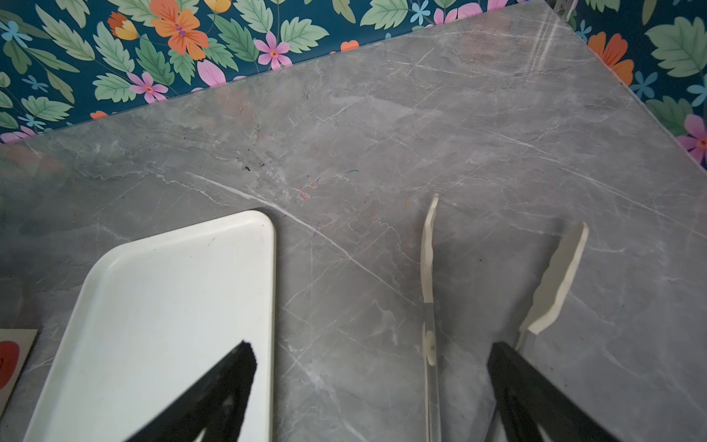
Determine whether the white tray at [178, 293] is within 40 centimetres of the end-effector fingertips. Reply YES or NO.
YES

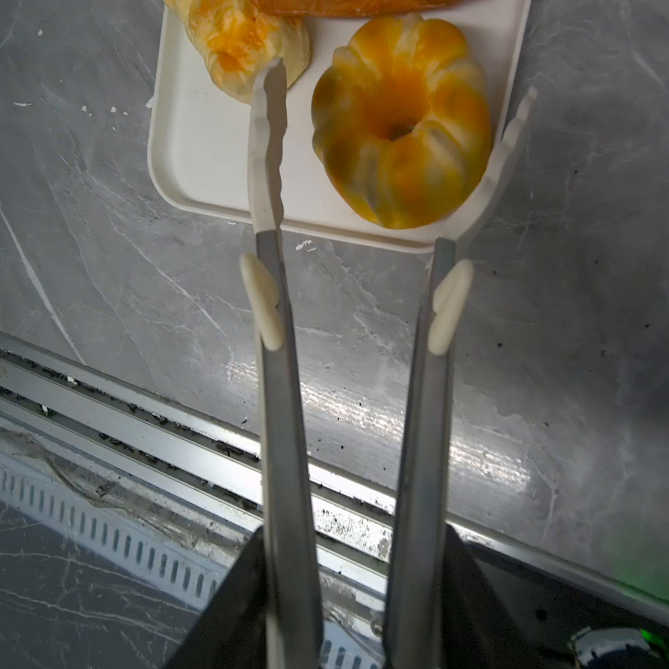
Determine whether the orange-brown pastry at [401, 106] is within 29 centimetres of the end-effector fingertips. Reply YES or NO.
YES

